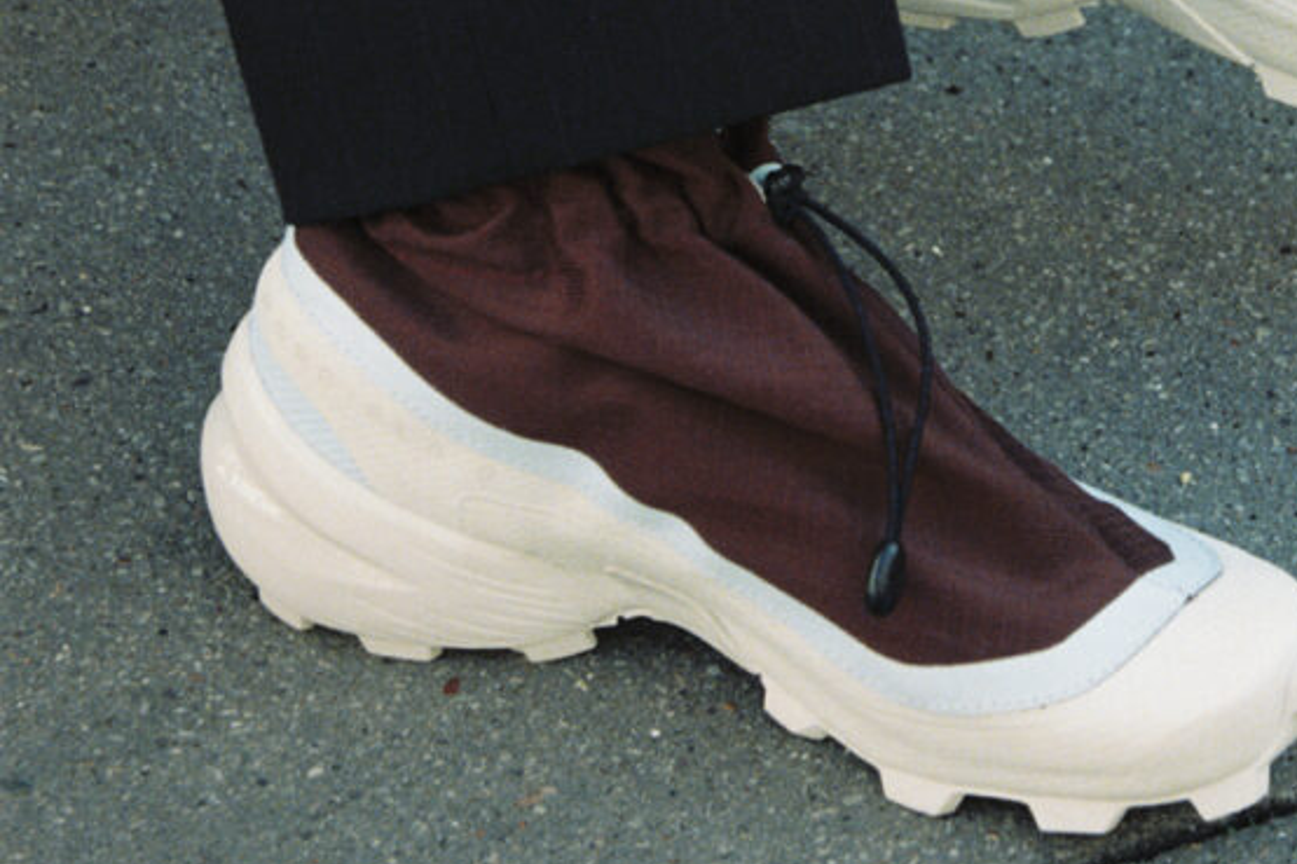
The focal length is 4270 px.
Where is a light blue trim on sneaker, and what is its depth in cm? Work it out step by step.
Position in the image: (740, 584)
Edges: (254, 347), (1115, 670)
Size in the image = sqrt((1115 - 254)^2 + (670 - 347)^2) = 920 px
Real size: about 23.0 cm
Depth = focal length * real size / size in the image = 4270 * 23.0 / 920 = 106.8 cm
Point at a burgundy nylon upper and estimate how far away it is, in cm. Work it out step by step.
Position in the image: (729, 389)
Edges: (298, 230), (1103, 605)
Size in the image = sqrt((1103 - 298)^2 + (605 - 230)^2) = 888 px
Real size: about 22.1 cm
Depth = focal length * real size / size in the image = 4270 * 22.1 / 888 = 106.3 cm
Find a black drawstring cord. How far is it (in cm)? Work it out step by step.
Position in the image: (897, 469)
Edges: (787, 162), (897, 602)
Size in the image = sqrt((897 - 787)^2 + (602 - 162)^2) = 454 px
Real size: about 11.6 cm
Depth = focal length * real size / size in the image = 4270 * 11.6 / 454 = 109.1 cm
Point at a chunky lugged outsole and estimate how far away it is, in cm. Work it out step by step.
Position in the image: (567, 607)
Edges: (211, 502), (1267, 790)
Size in the image = sqrt((1267 - 211)^2 + (790 - 502)^2) = 1095 px
Real size: about 28.1 cm
Depth = focal length * real size / size in the image = 4270 * 28.1 / 1095 = 109.6 cm
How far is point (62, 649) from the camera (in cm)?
113.2
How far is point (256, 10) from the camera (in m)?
1.044
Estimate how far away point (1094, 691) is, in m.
1.040
